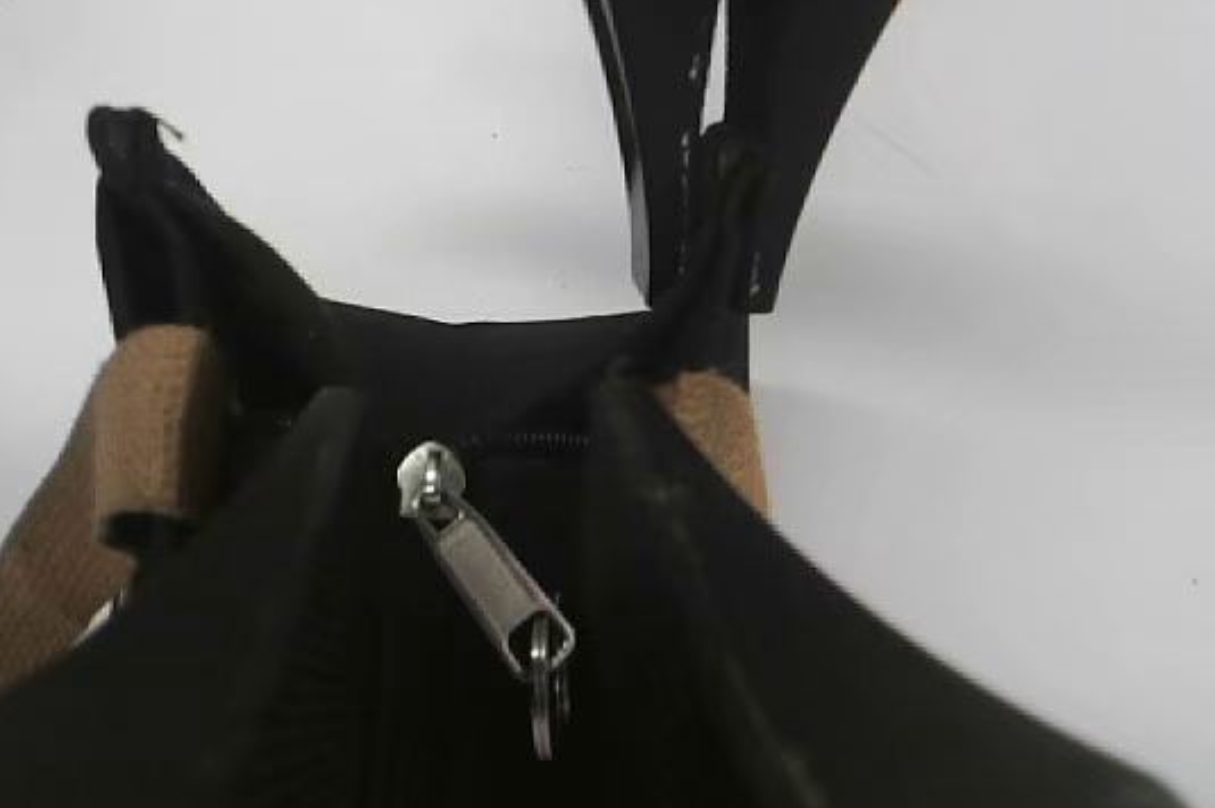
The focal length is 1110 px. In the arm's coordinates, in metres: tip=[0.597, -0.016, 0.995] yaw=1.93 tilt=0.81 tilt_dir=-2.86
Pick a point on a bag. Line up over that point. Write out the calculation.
Bag: pixel (316, 493)
Spot straight below the gripper: (405, 616)
Offset right in the image ~ -0.016 m
Offset up in the image ~ -0.006 m, ignoring height (the point only appears above the landing spot because of the viewpoint)
Image right, in the arm's axes = (cos(yaw), sin(yaw)) = (cos(1.93), sin(1.93)) = (-0.352, 0.936)
Image up, in the arm's axes = (-sin(yaw), cos(yaw)) = (-0.936, -0.352)
Move = offset right * image right + offset up * image up = -0.016 * (-0.352, 0.936) + (-0.006) * (-0.936, -0.352) = (0.011, -0.013) m
Goal = tip + move = (0.597, -0.016) + (0.011, -0.013) = (0.608, -0.029) m
Length of the move = sqrt(0.011**2 + (-0.013)**2) = 0.017 m
Already lined up (within 0.02 m)? 0.017 < 0.02, so yes
